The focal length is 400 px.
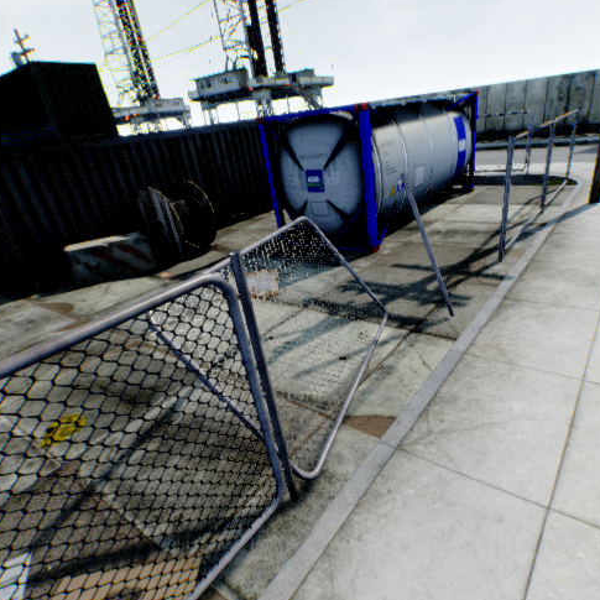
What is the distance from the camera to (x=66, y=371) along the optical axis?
6.19m

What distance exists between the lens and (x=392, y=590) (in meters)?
2.50

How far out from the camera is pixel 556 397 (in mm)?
3879

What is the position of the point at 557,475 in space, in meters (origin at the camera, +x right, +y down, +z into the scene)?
(2.19, 1.49, 3.05)

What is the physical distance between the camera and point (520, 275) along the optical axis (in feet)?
22.3

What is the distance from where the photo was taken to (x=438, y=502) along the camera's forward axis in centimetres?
304

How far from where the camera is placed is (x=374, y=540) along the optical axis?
2.86m

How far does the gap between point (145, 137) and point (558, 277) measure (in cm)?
1060

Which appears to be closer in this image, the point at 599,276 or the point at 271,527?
the point at 271,527

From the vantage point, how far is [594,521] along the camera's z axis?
2.64 m

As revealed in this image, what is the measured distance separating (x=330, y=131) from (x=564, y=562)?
845 centimetres

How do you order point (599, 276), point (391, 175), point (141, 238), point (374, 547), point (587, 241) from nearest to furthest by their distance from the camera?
point (374, 547) < point (599, 276) < point (587, 241) < point (391, 175) < point (141, 238)

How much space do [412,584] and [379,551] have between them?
1.07ft

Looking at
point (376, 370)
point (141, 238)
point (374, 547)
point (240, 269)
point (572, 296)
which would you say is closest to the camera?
point (240, 269)

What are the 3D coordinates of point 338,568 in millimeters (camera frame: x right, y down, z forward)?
(285, 1957, 2716)

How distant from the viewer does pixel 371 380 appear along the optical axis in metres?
4.71

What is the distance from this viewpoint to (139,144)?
1137 centimetres

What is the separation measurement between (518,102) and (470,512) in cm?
2980

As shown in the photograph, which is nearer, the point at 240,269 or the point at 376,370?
the point at 240,269

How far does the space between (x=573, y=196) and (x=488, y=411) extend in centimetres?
1041

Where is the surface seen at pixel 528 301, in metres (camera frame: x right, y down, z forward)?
(3.59, 0.02, 5.87)

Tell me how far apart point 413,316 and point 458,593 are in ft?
13.4

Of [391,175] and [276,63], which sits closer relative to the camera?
[391,175]
